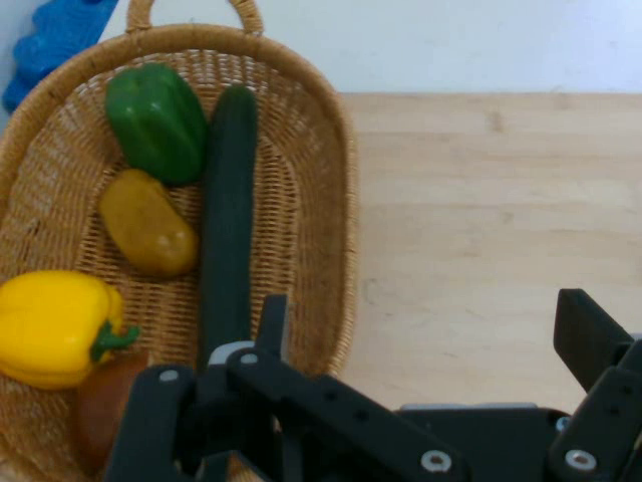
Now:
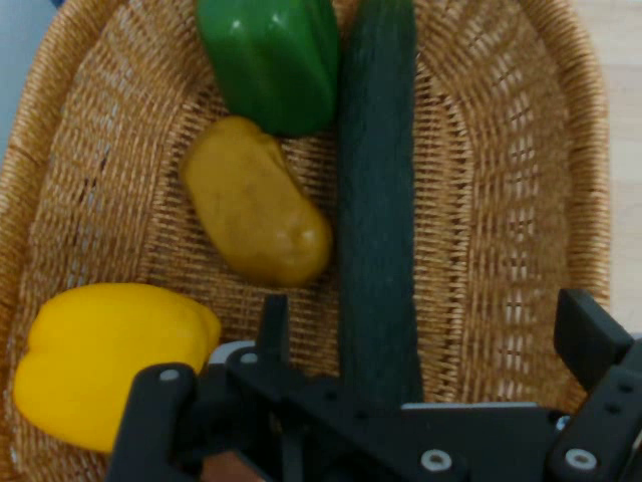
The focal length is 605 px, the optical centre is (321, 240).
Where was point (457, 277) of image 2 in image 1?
[289, 268]
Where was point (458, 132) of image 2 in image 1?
[290, 177]
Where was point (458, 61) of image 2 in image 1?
[288, 134]
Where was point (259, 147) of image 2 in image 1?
[148, 185]
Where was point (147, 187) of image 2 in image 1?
[77, 224]
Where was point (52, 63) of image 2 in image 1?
[12, 140]
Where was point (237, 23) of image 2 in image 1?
[129, 109]
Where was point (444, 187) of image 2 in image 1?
[281, 212]
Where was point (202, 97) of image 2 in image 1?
[116, 165]
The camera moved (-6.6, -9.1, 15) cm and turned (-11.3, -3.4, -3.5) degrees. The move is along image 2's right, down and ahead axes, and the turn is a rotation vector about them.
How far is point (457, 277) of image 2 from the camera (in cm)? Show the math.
Match in image 1: (289, 268)
Lens distortion: small
Corrected for the turn = (289, 268) rotated by (11.3, 3.4, 3.5) degrees = (327, 147)
Parallax in x = 327 - 457 = -130 px
Pixels from centre = 327 - 321 = 6 px
Depth = (focal length * move right - pixels from centre * move ahead) / parallax = (605 * (-6.6) - 6 * 15) / (-130) = (-3993 - 90) / (-130) = -4083 / (-130) = 31.4 cm
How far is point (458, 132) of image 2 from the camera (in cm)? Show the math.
Match in image 1: (290, 177)
Lens distortion: small
Corrected for the turn = (290, 177) rotated by (11.3, 3.4, 3.5) degrees = (333, 52)
Parallax in x = 333 - 458 = -125 px
Pixels from centre = 333 - 321 = 12 px
Depth = (focal length * move right - pixels from centre * move ahead) / parallax = (605 * (-6.6) - 12 * 15) / (-125) = (-3993 - 180) / (-125) = -4173 / (-125) = 33.4 cm
